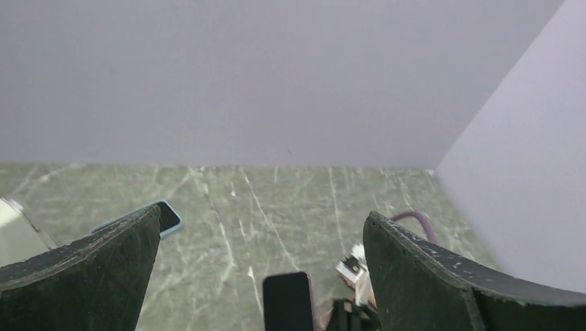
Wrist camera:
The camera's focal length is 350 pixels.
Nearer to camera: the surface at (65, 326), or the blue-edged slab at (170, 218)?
The surface at (65, 326)
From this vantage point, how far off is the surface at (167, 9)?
56.1 cm
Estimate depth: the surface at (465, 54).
79.7 cm
